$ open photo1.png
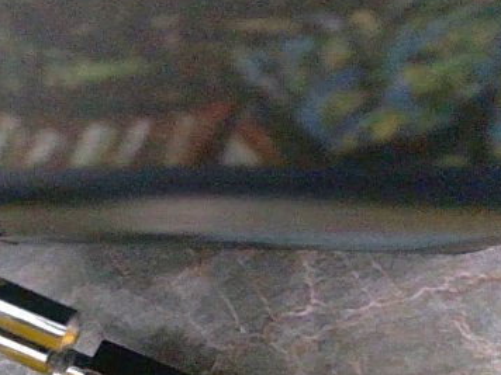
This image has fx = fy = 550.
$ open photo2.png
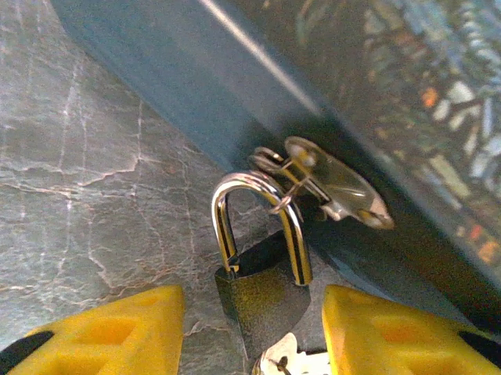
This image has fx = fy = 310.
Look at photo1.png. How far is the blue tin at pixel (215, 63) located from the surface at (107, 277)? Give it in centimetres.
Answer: Approx. 7.0 cm.
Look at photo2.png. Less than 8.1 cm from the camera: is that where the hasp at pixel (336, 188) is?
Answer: Yep.
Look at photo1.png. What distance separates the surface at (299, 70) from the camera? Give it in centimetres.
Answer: Approx. 3.9 cm.
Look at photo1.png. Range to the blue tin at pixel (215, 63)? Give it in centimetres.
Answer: Approx. 3.9 cm.
